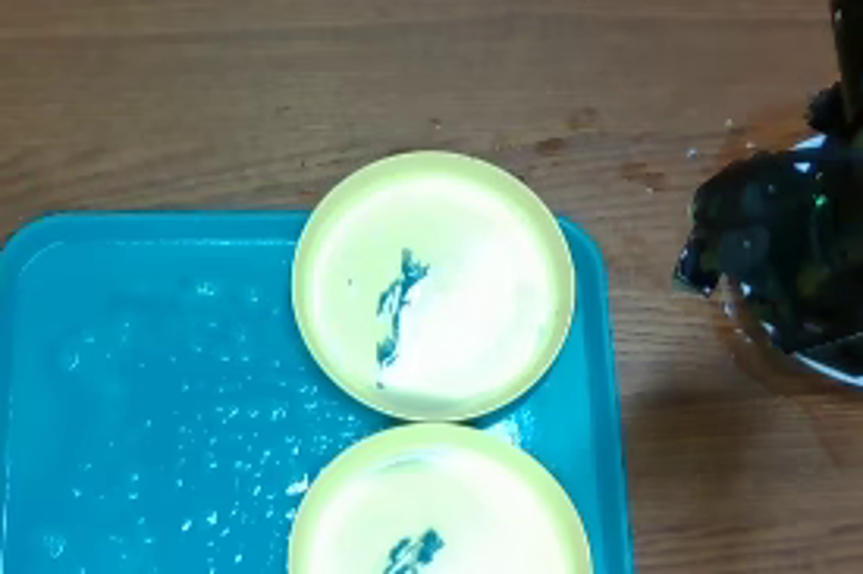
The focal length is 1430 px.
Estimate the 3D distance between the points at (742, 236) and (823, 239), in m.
0.049
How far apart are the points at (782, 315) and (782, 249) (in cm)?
3.4
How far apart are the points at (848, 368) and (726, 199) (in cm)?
10.2
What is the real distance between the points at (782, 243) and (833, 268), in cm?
3.4
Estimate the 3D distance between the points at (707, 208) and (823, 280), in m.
0.074
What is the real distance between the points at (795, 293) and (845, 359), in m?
0.051
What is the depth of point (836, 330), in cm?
67.5
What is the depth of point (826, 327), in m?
0.677
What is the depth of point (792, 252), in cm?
65.9
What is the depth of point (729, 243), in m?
0.676
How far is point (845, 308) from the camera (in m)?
0.670
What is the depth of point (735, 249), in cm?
67.6
